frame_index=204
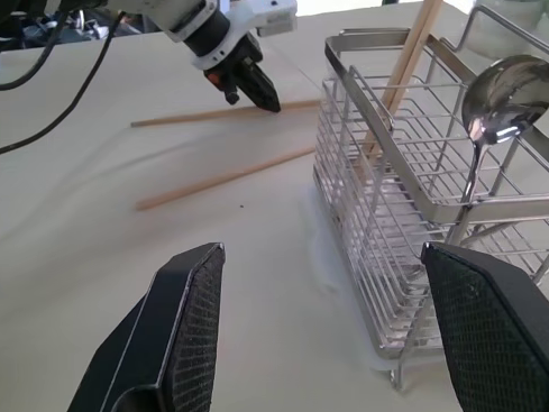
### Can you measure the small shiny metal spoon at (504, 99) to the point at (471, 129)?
Just about 2.3 cm.

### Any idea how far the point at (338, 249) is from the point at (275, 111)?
I get 23.1 cm.

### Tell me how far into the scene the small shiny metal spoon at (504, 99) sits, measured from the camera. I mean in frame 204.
23.4 cm or so.

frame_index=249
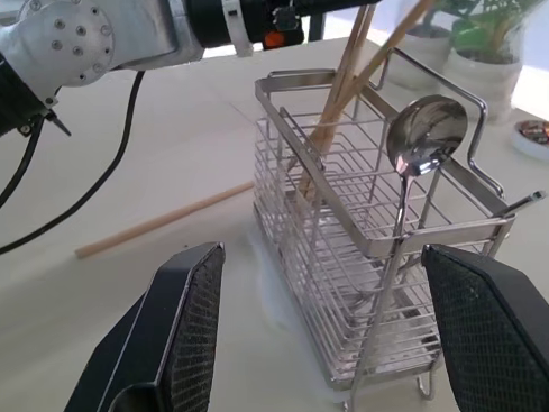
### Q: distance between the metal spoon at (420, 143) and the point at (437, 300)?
Estimated: 16.8 cm.

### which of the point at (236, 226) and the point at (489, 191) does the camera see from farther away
The point at (236, 226), by depth.

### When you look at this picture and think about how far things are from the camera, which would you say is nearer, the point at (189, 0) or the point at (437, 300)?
The point at (437, 300) sits closer.

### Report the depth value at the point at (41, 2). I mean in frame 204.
That's 32.5 cm.

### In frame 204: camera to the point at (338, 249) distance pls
About 36.1 cm from the camera.

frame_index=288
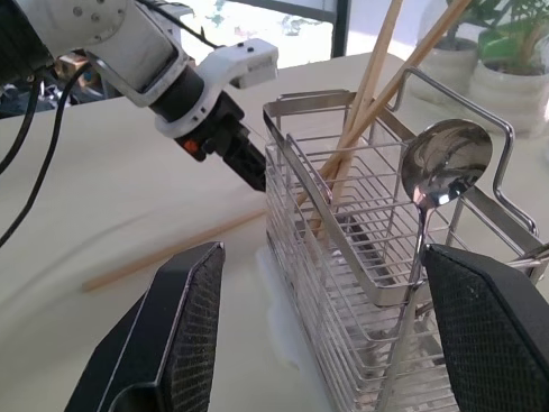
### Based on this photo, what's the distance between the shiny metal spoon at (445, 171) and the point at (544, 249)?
It's about 5.8 cm.

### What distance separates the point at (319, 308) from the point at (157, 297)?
Close to 24.1 cm.

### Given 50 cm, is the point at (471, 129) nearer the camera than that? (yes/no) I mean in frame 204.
yes

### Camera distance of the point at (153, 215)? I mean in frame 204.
Depth: 38.9 cm.

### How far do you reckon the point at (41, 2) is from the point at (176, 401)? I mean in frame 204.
It comes to 35.6 cm.

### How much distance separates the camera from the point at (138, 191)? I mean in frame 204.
Looks like 41.5 cm.

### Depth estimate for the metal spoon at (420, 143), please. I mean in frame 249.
It's 24.8 cm away.

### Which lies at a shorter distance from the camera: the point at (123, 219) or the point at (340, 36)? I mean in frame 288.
The closer one is the point at (123, 219).

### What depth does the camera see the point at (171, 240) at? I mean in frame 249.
40.1 cm, roughly.

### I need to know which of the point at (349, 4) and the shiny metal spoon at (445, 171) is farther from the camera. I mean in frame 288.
The point at (349, 4), it's more distant.

